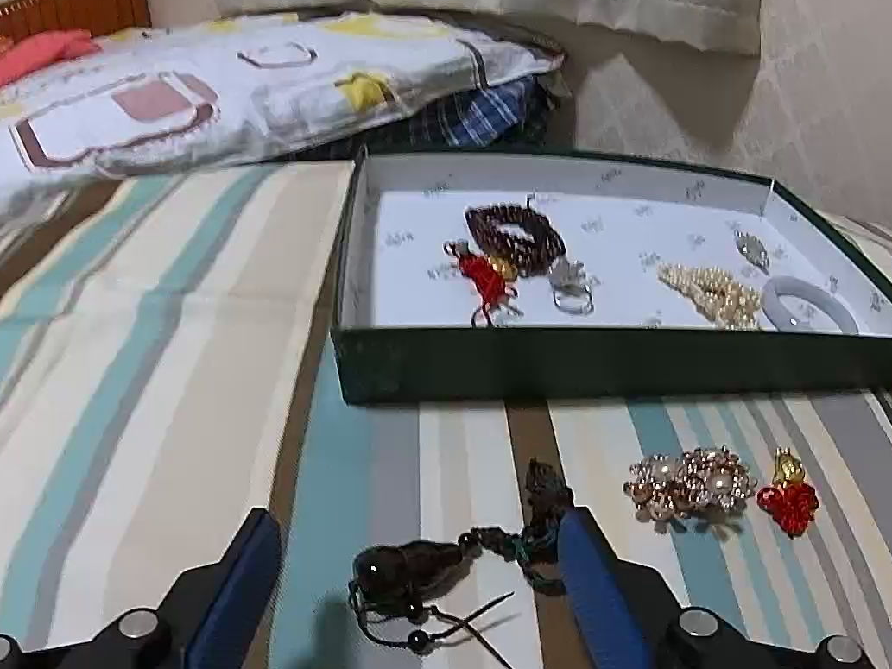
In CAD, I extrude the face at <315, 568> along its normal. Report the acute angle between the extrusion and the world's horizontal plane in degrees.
90 deg
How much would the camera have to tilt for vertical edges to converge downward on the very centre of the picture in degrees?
53 deg
